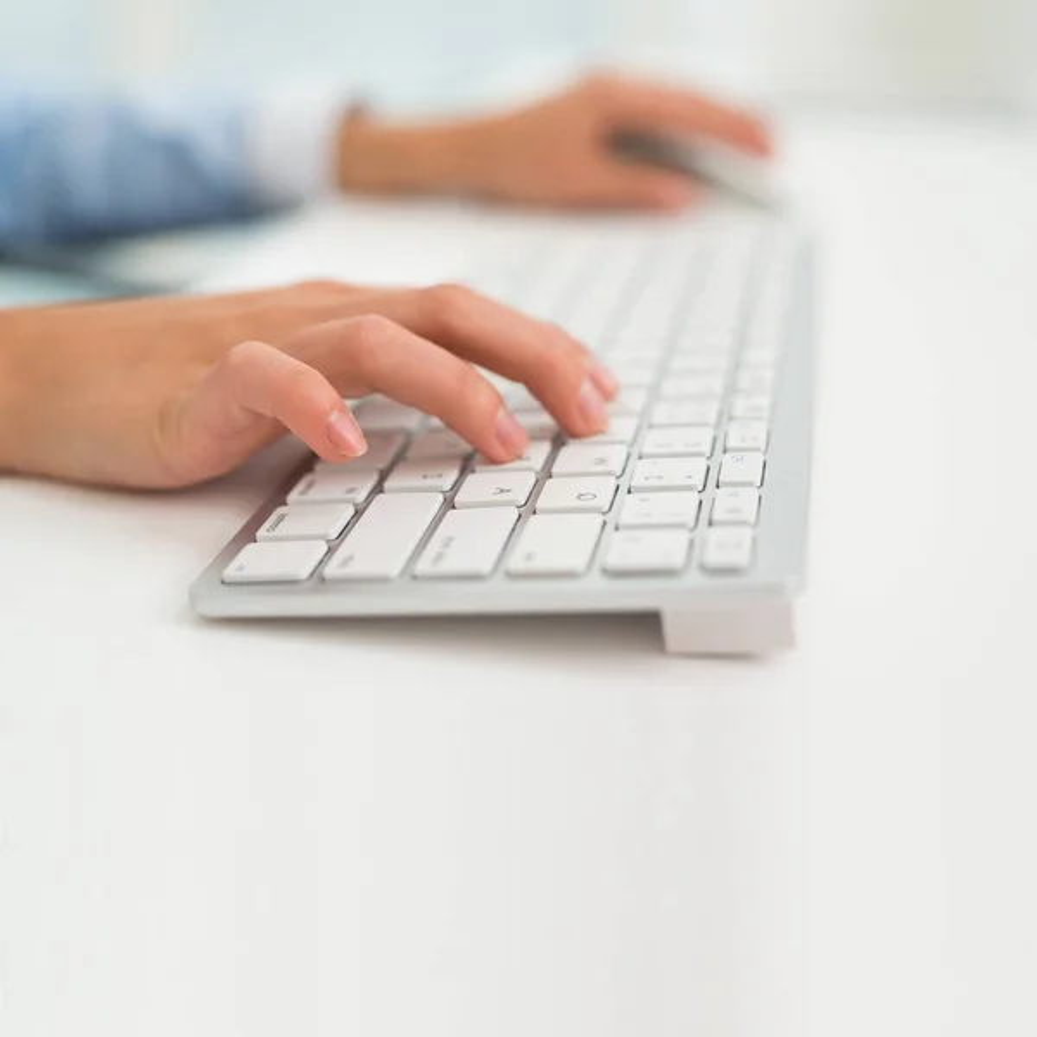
**What distance is the computer keyboard @ (581, 498) from the camera at, in meters?**
0.513

**How far does the silver keyboard frame lie from the point of view of this shot, in meters?**
0.478

**Estimate how far from the lens the white keycap @ (384, 536) is. I need it in meters.**
0.508

